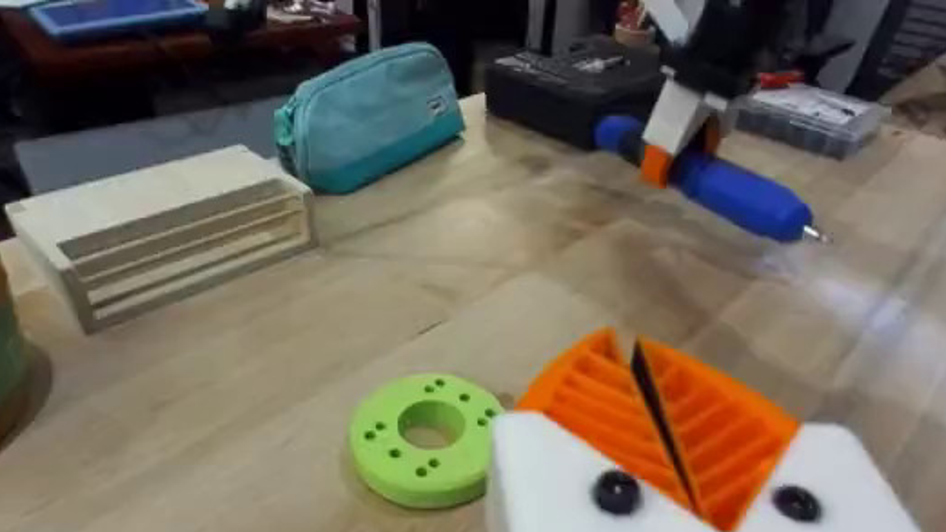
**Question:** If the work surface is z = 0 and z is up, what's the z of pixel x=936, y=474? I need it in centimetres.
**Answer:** 0.0 centimeters

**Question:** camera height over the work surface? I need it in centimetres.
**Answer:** 28.7 centimeters

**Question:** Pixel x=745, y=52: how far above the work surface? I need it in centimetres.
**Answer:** 16.6 centimeters

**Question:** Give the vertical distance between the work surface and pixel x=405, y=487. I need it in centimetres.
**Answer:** 1.8 centimeters

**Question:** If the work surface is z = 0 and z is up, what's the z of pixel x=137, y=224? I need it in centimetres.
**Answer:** 4.8 centimeters

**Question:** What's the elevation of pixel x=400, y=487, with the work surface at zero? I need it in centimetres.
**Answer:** 1.7 centimeters

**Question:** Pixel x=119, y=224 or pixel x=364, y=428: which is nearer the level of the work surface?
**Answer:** pixel x=364, y=428

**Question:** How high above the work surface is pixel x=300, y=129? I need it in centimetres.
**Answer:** 6.1 centimeters

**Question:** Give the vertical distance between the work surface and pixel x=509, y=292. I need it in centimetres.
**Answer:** 0.0 centimeters

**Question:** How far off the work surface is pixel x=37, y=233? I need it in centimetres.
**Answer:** 5.2 centimeters

